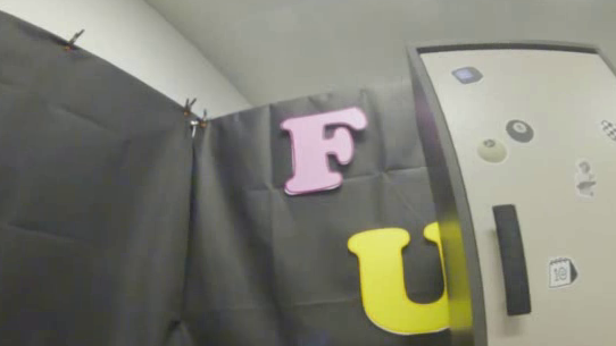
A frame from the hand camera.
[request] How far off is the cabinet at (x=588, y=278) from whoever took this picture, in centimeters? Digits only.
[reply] 36.4
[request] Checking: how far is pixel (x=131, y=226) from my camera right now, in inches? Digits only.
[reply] 39.5
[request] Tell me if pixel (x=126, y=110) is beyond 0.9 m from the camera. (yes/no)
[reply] Yes.
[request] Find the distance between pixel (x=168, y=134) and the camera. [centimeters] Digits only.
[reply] 135.4
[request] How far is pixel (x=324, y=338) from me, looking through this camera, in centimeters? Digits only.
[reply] 91.2
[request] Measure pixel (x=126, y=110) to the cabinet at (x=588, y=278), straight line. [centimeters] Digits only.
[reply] 134.4
